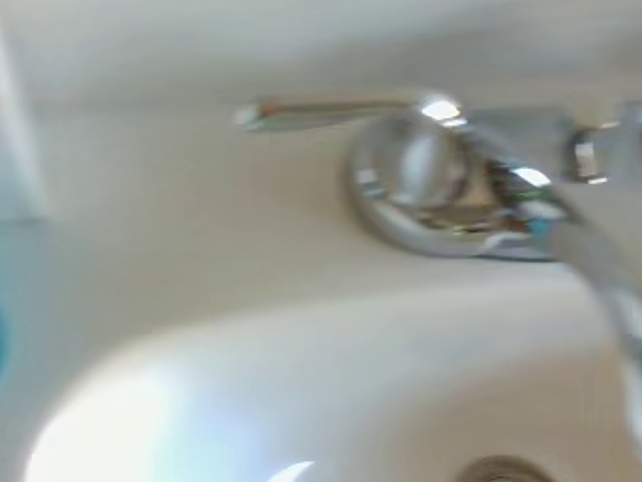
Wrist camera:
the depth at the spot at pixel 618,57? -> About 0.441m.
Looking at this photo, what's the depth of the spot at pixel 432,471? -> About 0.466m.
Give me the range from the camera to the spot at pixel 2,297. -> About 0.354m.
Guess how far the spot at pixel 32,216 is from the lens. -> About 0.363m.
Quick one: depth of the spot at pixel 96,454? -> About 0.361m.
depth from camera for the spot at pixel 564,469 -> About 0.483m.
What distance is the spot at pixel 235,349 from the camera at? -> About 0.389m.
